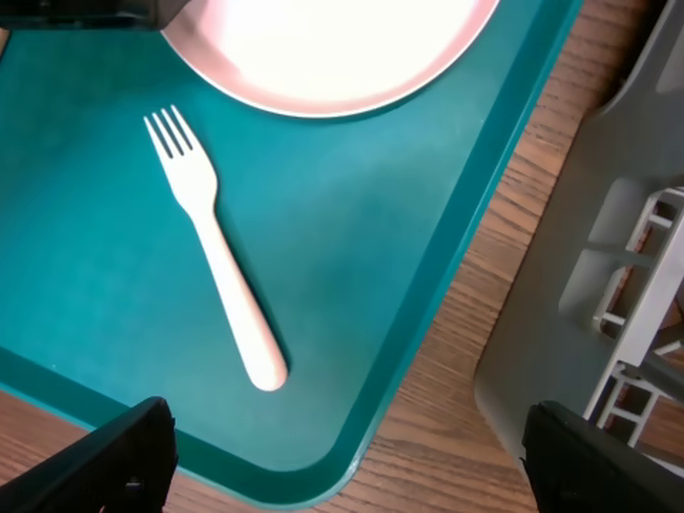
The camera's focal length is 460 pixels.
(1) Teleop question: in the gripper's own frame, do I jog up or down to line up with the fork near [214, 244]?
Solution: down
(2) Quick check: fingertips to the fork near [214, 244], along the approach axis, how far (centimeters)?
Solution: 15.5
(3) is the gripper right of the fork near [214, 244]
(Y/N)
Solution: Y
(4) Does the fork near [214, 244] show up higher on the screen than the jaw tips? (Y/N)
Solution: Y
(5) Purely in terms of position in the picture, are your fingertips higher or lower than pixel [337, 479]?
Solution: higher
